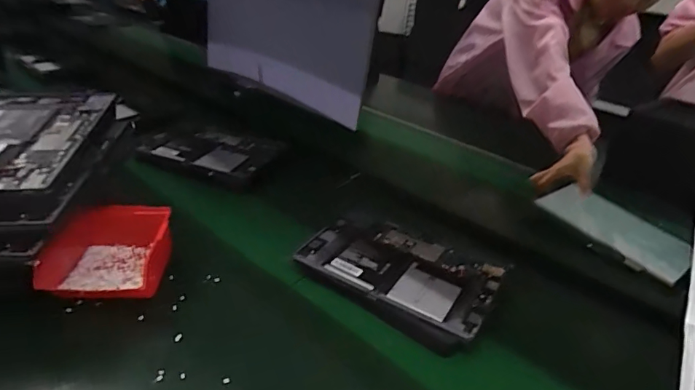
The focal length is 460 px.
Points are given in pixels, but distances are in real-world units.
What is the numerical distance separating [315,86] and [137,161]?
0.397 metres

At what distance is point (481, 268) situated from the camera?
2.057 feet

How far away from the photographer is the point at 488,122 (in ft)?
4.812

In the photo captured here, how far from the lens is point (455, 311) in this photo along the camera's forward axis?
0.555 meters

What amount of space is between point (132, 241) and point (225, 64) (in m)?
0.662

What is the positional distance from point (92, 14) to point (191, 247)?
2195mm

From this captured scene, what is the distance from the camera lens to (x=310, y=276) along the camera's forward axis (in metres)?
0.605

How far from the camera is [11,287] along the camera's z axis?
1.701 feet

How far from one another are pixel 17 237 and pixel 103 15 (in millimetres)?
2151

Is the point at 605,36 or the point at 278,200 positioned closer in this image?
the point at 278,200

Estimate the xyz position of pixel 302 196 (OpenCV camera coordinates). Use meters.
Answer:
(-0.086, 0.003, 0.887)

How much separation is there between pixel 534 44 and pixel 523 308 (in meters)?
0.714

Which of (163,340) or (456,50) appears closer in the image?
(163,340)

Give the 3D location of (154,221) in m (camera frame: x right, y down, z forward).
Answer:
(-0.257, 0.035, 0.618)

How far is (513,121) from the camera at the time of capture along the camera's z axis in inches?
55.56

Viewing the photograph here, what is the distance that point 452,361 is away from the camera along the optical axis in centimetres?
52.7

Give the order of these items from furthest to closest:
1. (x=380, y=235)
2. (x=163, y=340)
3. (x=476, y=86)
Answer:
(x=476, y=86), (x=380, y=235), (x=163, y=340)

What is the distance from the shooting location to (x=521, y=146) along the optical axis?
4.698ft

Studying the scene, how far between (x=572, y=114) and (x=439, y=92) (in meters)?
0.602

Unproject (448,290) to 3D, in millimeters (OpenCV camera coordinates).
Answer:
(128, 121, 589)

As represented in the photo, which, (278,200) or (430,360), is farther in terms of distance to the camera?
(278,200)

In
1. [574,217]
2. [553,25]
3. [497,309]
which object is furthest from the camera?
[553,25]

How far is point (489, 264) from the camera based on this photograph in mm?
634
